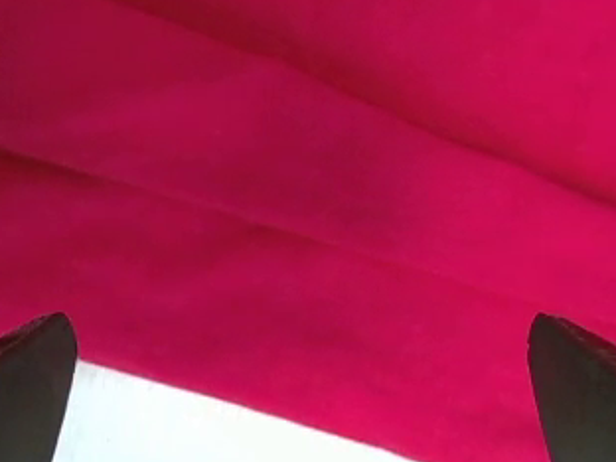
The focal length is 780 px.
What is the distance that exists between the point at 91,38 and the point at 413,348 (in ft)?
0.375

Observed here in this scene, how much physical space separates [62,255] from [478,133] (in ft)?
0.352

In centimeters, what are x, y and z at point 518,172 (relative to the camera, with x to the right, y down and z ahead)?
(5.4, -1.5, 20.1)

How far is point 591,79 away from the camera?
0.650ft

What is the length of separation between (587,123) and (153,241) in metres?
0.115

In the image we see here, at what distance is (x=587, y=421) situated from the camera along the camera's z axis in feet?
0.392

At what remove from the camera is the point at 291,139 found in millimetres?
187

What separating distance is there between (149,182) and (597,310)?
0.422ft

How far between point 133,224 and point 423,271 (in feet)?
0.249

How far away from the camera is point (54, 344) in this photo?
13.9 cm

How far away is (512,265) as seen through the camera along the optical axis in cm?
20.8

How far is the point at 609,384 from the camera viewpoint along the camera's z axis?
0.111 m

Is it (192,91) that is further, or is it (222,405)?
(222,405)

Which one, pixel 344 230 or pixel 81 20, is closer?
pixel 81 20

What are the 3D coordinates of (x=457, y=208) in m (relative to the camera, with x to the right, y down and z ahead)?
(0.038, -0.006, 0.201)

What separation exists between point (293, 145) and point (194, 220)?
0.030 m

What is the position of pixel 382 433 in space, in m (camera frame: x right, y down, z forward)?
(0.021, 0.057, 0.218)

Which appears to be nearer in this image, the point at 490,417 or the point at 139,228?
the point at 139,228

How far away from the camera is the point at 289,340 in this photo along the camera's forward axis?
0.205 meters

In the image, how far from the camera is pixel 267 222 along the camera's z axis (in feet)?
0.631

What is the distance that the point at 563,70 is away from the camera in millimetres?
196
